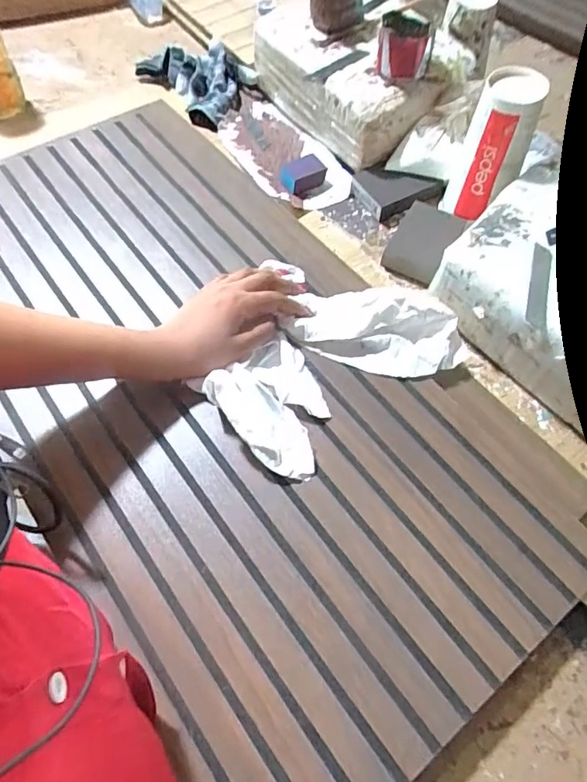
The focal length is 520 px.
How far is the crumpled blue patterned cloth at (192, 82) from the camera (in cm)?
78.7
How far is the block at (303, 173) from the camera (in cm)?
68.8
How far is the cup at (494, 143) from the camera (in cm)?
59.1
